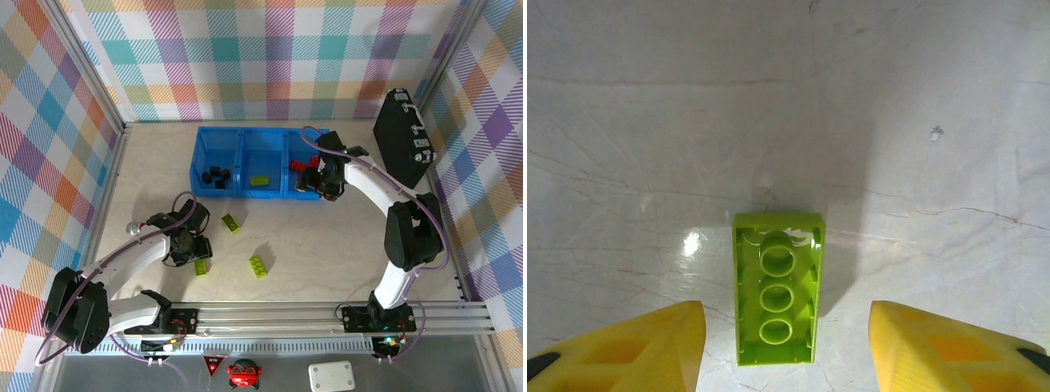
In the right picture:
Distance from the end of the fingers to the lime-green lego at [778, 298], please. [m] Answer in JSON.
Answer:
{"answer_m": 0.029}
